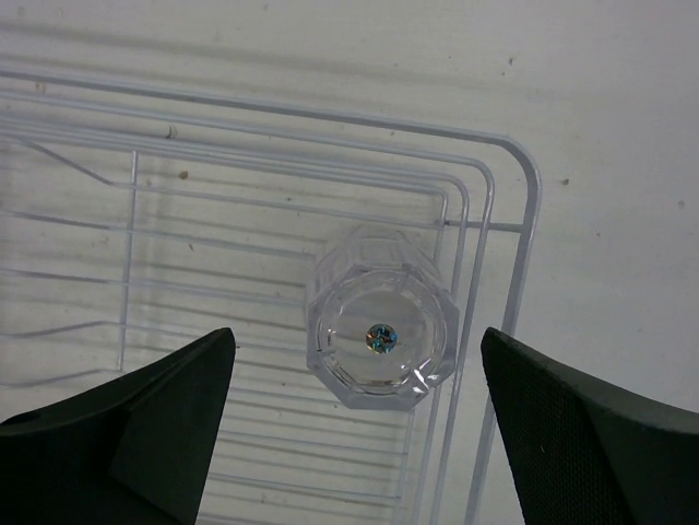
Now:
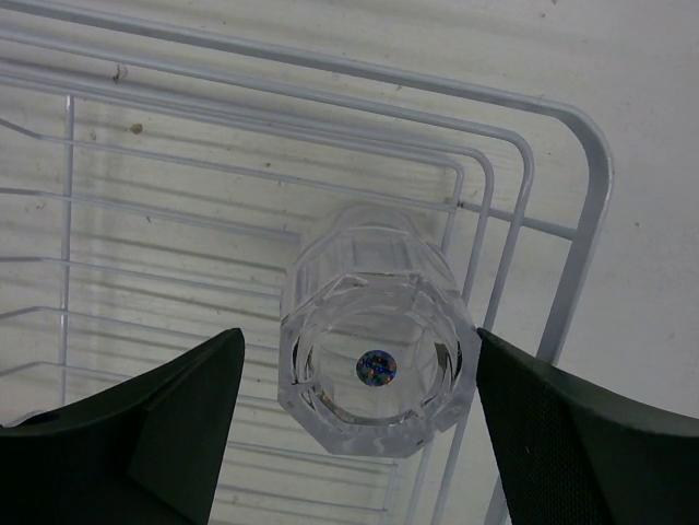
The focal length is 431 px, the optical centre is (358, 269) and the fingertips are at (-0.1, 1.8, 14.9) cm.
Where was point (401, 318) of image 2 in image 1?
[398, 299]
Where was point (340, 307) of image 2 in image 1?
[350, 290]
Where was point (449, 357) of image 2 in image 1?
[437, 326]
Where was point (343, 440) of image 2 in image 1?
[360, 399]
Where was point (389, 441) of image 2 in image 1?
[396, 399]
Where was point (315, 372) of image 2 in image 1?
[334, 343]
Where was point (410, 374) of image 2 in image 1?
[408, 342]
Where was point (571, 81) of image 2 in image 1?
[529, 121]
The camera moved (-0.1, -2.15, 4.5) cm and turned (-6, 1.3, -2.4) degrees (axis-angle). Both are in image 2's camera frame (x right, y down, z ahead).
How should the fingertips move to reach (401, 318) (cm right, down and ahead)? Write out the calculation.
Match in image 1: (398, 299)
Lens distortion: small
Corrected for the turn = (398, 299) rotated by (6, -1.3, 2.4) degrees = (388, 255)
Shift in y = 255 − 318 = -63 px
Pixels from centre = 255 − 269 = -14 px
Depth = (focal length × move down − pixels from centre × move ahead) / shift = (431 × (-2.15) − (-14) × 4.5) / (-63) = (-926.65 − (-63)) / (-63) = -863.65 / (-63) = 13.7 cm
Right of the camera = (x − centre x) × depth / focal length = (401 − 358) × 13.7 / 431 = 1.4 cm
Down from the camera = (y − centre y) × depth / focal length = (318 − 269) × 13.7 / 431 = 1.6 cm
From the fingertips = (right, down, depth) − fingertips = (1.4, 1.6, 13.7) − (-0.1, 1.8, 14.9) = (1.5, -0.2, -1.2) cm
Between the fingers? maybe
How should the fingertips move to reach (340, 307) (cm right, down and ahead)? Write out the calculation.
Match in image 1: (350, 290)
Lens distortion: small
Corrected for the turn = (350, 290) rotated by (6, -1.3, 2.4) degrees = (340, 244)
Shift in y = 244 − 307 = -63 px
Pixels from centre = 244 − 269 = -25 px
Depth = (focal length × move down − pixels from centre × move ahead) / shift = (431 × (-2.15) − (-25) × 4.5) / (-63) = (-926.65 − (-112.5)) / (-63) = -814.15 / (-63) = 12.9 cm
Right of the camera = (x − centre x) × depth / focal length = (340 − 358) × 12.9 / 431 = -0.5 cm
Down from the camera = (y − centre y) × depth / focal length = (307 − 269) × 12.9 / 431 = 1.1 cm
From the fingertips = (right, down, depth) − fingertips = (-0.5, 1.1, 12.9) − (-0.1, 1.8, 14.9) = (-0.4, -0.7, -2.0) cm
Between the fingers? no
